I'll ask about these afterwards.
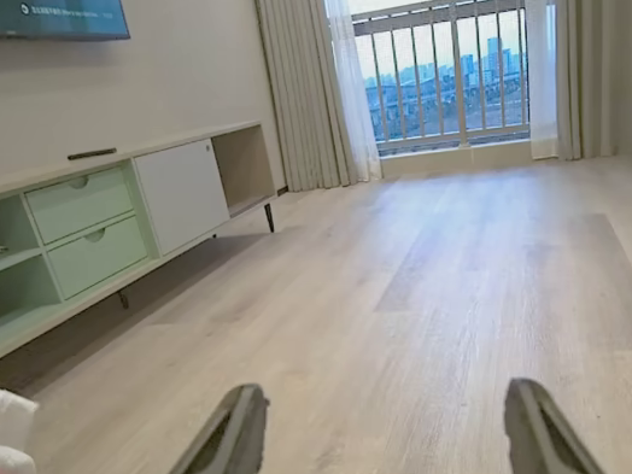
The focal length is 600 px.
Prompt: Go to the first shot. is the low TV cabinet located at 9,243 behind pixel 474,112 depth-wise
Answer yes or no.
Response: no

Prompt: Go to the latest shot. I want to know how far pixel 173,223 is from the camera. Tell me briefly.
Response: It's roughly 205 centimetres from the lens.

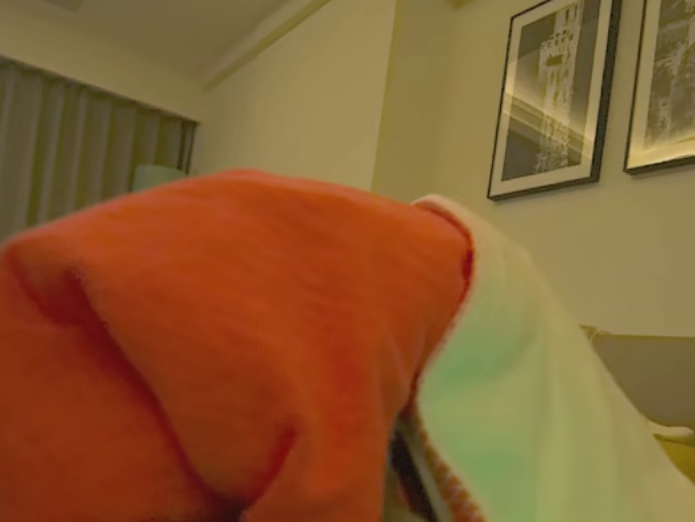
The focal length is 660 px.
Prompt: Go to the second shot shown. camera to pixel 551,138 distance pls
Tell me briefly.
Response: Close to 220 centimetres.

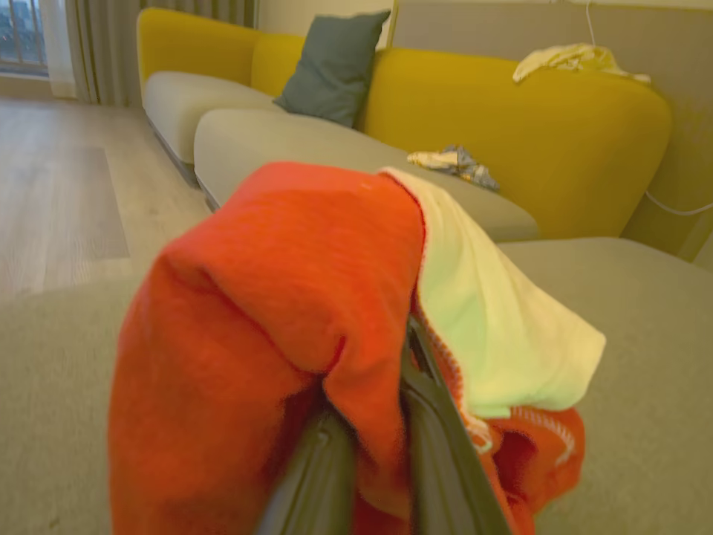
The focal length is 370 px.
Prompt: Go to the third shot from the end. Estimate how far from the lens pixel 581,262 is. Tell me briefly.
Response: Roughly 172 centimetres from the viewpoint.

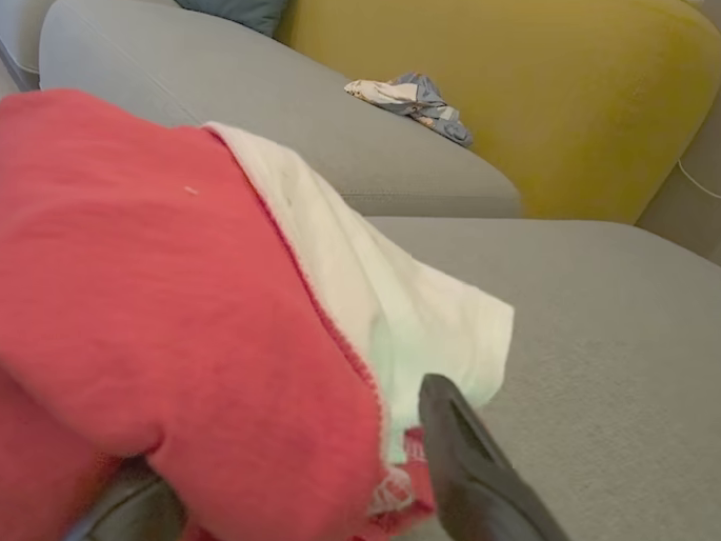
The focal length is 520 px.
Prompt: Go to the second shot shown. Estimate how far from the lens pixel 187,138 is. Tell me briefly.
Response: Somewhere near 409 centimetres.

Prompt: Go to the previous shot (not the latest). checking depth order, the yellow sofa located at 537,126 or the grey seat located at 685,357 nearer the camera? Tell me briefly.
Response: The grey seat, it seems.

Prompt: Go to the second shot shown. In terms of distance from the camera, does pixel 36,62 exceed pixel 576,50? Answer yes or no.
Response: yes

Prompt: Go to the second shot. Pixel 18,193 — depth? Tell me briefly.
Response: Maybe 353 centimetres.

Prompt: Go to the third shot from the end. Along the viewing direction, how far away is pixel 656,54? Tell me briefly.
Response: Depth: 197 centimetres.

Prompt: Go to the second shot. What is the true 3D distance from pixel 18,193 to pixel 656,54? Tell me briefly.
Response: Approximately 306 centimetres.

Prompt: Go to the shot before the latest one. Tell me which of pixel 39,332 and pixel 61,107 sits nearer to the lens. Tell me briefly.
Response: Should be pixel 39,332.

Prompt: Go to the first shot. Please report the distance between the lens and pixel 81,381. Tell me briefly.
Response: It's about 156 centimetres away.

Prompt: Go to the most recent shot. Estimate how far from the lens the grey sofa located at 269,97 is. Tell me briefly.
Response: Around 83 centimetres.

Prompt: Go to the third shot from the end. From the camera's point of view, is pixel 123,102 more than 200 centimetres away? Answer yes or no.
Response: yes

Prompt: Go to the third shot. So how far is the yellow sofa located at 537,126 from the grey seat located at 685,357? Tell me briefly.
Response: Roughly 75 centimetres in a straight line.

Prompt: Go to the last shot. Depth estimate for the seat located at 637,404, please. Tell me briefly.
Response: 35 centimetres or so.

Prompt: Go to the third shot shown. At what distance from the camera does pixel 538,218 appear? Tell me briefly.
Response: That's 92 centimetres.

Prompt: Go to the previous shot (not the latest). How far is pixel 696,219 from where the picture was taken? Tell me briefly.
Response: Around 88 centimetres.

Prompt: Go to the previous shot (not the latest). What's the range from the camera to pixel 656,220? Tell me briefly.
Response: It's 95 centimetres away.

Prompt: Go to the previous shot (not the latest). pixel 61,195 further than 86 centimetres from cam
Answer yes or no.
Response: yes

